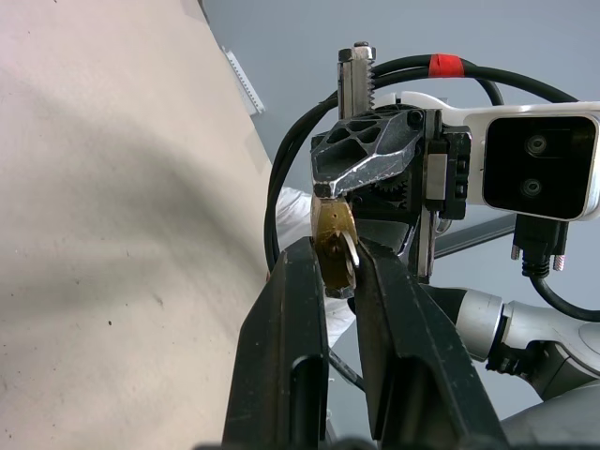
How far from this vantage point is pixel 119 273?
0.595ft

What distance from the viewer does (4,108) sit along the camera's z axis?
151 mm

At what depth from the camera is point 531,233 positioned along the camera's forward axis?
0.165 meters

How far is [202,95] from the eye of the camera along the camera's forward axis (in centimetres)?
41.7

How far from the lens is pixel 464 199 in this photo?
0.156 meters

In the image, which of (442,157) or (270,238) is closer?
(442,157)

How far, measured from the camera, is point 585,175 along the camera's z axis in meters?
0.138

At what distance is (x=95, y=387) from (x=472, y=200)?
0.175 metres

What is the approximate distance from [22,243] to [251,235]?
0.266 meters

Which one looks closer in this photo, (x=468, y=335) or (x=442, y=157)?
(x=442, y=157)

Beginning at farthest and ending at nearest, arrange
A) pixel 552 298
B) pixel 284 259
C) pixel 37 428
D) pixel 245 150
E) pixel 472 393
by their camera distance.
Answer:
pixel 245 150 → pixel 552 298 → pixel 37 428 → pixel 284 259 → pixel 472 393

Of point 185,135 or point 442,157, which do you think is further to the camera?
point 185,135

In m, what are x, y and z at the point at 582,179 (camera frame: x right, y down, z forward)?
(0.106, -0.018, 0.138)

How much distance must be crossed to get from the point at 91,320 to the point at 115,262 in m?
0.035

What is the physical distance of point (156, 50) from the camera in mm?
335

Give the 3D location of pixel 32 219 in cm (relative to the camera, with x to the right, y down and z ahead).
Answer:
(-10.6, -0.2, 14.4)

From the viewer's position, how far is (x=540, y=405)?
0.293m

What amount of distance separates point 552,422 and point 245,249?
0.284 m

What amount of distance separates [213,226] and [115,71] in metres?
0.133

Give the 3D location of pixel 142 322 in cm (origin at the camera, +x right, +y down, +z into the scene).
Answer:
(-7.9, 4.8, 18.5)

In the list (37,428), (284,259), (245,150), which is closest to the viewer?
(284,259)

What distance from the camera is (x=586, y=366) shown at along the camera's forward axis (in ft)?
0.951

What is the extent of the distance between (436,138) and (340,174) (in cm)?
7.0
